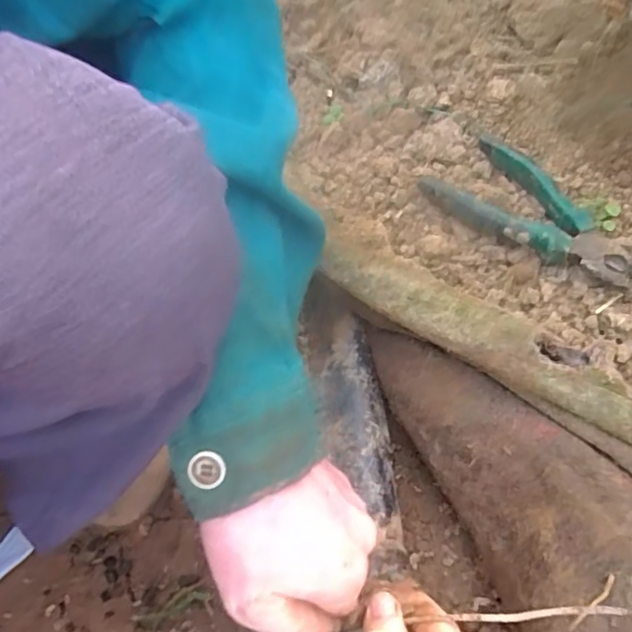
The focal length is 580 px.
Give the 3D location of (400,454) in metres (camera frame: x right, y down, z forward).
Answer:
(0.069, 0.112, 0.467)

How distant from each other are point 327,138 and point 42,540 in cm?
40.7

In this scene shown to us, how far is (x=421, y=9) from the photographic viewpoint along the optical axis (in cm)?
62.6

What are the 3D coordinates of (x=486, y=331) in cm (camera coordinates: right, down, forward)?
(10.2, 0.9, 34.1)

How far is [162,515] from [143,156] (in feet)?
1.15

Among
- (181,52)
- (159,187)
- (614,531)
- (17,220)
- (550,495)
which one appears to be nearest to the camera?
(17,220)

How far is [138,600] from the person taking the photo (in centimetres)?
43.0

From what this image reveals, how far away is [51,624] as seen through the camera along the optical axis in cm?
43.2

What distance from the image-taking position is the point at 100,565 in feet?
1.45

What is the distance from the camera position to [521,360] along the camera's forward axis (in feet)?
1.08

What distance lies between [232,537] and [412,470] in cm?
22.7

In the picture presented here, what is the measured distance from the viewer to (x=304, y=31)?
630 mm

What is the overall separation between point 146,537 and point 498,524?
0.842 feet

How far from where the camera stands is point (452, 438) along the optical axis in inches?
14.40

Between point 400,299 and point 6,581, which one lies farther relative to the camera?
point 6,581

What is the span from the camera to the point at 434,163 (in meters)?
0.53

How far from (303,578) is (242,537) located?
0.108ft

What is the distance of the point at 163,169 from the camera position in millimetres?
167

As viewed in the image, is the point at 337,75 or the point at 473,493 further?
the point at 337,75

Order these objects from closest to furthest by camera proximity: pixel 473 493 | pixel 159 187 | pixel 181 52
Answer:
pixel 159 187 < pixel 181 52 < pixel 473 493

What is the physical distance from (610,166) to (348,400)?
29.5 cm

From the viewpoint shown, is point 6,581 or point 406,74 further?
point 406,74

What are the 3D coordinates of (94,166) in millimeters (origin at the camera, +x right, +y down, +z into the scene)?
(-58, -39, 154)
